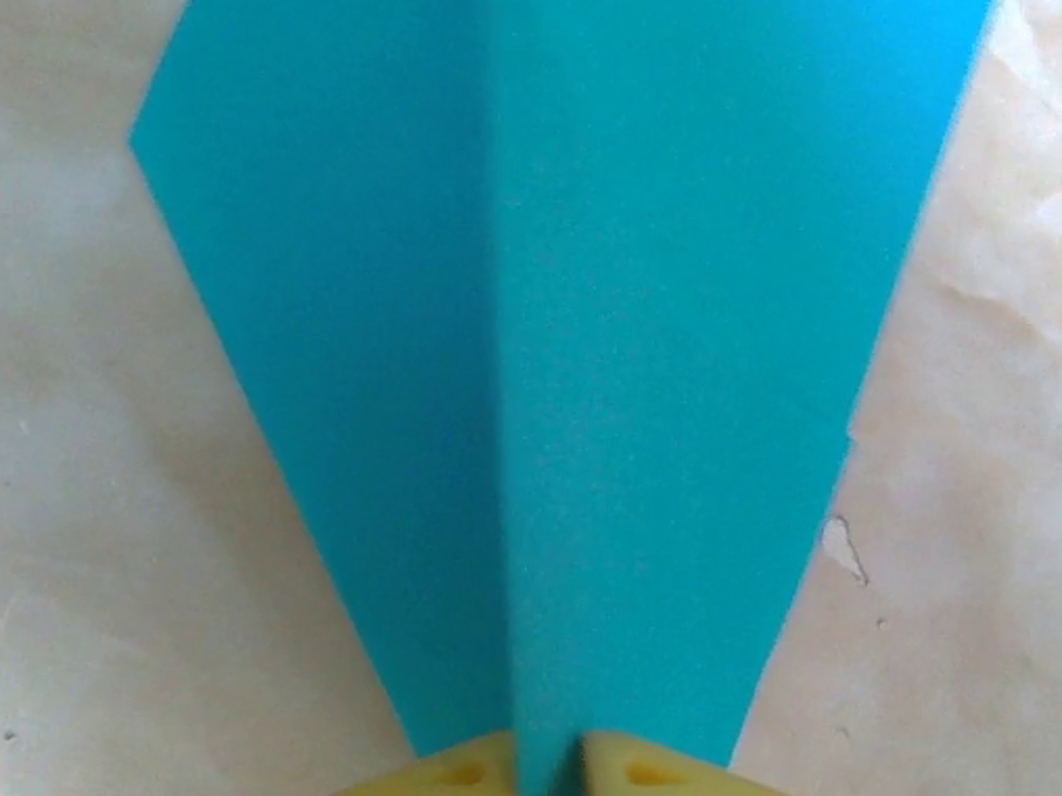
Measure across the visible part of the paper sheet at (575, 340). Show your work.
True span: about 9.7 cm
Edge pixels: (158, 201), (848, 431)
Apparent span = sqrt((848 - 158)^2 + (431 - 201)^2) = 727 px
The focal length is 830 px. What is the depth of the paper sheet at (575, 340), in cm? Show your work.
Depth = focal length * true span / apparent span = 830 * 9.7 / 727 = 11.1 cm
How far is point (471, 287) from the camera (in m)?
0.104
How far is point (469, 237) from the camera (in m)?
0.104
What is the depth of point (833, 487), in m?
0.122
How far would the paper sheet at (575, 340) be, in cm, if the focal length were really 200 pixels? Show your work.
Depth = focal length * true span / apparent span = 200 * 9.7 / 727 = 2.7 cm
